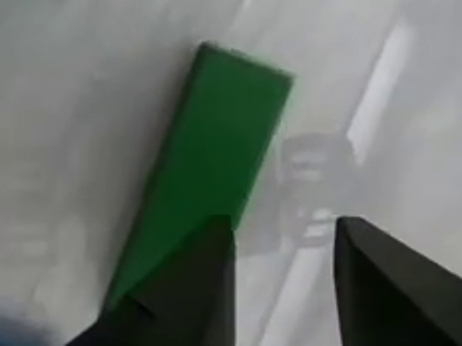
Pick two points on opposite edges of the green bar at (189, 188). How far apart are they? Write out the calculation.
True size ≈ 2.5 cm
Endpoints: (149, 173), (244, 209)
Size in the image = √((244 − 149)² + (209 − 173)²) = 102 px
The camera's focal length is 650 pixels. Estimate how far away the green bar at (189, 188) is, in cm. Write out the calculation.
Depth = focal length × true size ÷ size in the image = 650 × 2.5 ÷ 102 = 15.9 cm
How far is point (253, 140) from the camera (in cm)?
15.6
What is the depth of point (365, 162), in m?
0.174
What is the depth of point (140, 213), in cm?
15.7
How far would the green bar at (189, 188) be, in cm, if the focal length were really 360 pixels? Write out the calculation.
Depth = focal length × true size ÷ size in the image = 360 × 2.5 ÷ 102 = 8.8 cm
